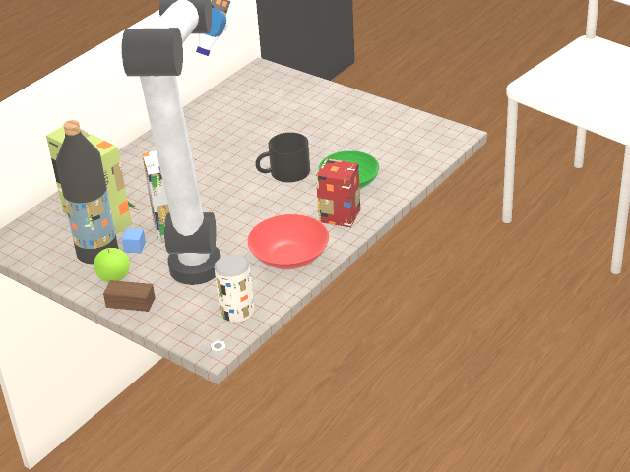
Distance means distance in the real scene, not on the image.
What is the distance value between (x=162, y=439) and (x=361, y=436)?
495 millimetres

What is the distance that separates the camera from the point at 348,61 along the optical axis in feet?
14.549

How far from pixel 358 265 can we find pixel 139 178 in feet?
3.193

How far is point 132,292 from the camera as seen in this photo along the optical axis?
235.3cm

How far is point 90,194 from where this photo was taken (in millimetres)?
2391

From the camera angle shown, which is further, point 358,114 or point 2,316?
point 358,114

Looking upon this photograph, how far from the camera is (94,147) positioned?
2.382 m

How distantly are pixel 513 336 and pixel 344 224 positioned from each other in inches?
35.19

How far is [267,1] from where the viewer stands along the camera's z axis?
3.915m

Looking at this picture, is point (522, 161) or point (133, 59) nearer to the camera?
point (133, 59)

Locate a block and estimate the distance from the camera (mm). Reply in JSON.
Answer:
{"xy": [129, 295], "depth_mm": 2346}

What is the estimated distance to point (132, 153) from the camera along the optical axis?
2816 mm

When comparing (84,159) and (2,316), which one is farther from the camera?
(2,316)

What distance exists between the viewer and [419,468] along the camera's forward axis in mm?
2895

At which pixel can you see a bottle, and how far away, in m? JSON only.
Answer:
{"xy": [85, 195], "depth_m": 2.389}

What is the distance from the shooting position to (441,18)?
15.481 ft

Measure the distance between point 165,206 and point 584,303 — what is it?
1.374 meters

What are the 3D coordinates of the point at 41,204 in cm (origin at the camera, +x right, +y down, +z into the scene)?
(-60.3, -7.1, 267.4)

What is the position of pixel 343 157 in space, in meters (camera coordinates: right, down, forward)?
(0.063, -0.175, 2.708)
